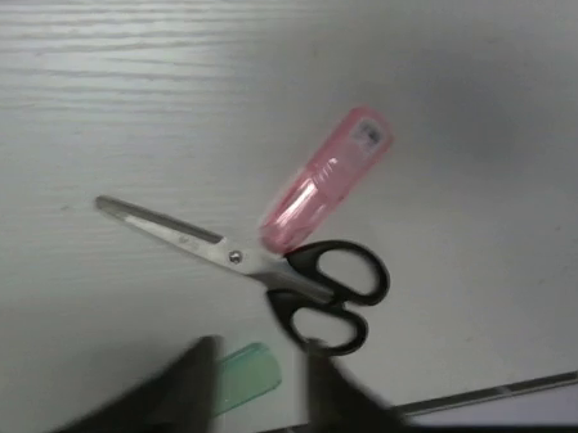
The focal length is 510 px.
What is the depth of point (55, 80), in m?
0.222
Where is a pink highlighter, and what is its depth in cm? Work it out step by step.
Location: (359, 139)
Opposite edges: (269, 248), (380, 116)
Apparent span = √((380 - 269)² + (248 - 116)²) = 172 px
Real span ≈ 8.7 cm
Depth = focal length · real span / apparent span = 510 · 8.7 / 172 = 25.8 cm
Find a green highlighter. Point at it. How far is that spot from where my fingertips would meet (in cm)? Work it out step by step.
Where the fingertips would meet: pixel (259, 348), depth ≈ 14.9 cm
Green highlighter: pixel (249, 370), depth ≈ 26.9 cm
Ahead = object depth - fingertip depth = 26.9 - 14.9 = 12.0 cm
Right of the fingertips ≈ -1.0 cm
Down from the fingertips ≈ 2.5 cm
Total distance = √(ahead² + right² + down²) = √(12.0² + (-1.0)² + 2.5²) = 12.3 cm
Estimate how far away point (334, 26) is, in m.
0.249
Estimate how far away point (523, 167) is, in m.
0.297
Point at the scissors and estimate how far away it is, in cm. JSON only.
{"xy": [296, 285], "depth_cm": 27.1}
